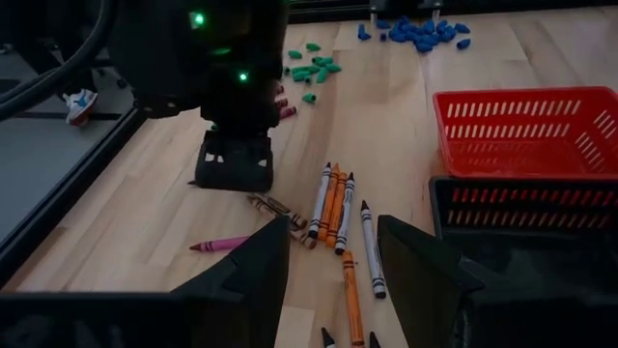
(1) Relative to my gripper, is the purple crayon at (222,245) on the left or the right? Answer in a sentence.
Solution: To center on the purple crayon at (222,245), the arm must translate left.
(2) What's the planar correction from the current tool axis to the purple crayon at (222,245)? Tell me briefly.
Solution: Shift 0.092 m left and 0.100 m down.
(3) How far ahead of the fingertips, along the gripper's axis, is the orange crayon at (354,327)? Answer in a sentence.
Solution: The gripper's remaining advance to be level with the orange crayon at (354,327) is 0.075 m.
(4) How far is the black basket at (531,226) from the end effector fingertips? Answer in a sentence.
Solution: The black basket at (531,226) sits 0.222 m from the gripper's fingertips.
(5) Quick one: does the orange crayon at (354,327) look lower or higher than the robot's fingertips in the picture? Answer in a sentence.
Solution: In the picture, the orange crayon at (354,327) appears lower than the robot's fingertips.
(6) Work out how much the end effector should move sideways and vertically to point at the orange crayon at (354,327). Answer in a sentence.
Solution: In the plane normal to the approach direction, the tool must move to align with the orange crayon at (354,327) by 0.021 m right and 0.120 m down.
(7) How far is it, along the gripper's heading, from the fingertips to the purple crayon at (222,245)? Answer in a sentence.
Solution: Along where the gripper points, the separation between its tips and the purple crayon at (222,245) is 0.150 m.
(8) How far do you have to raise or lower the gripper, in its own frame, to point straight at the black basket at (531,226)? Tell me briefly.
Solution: It's 0.069 m down in the gripper's frame.
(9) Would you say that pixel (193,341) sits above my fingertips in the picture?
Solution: No.
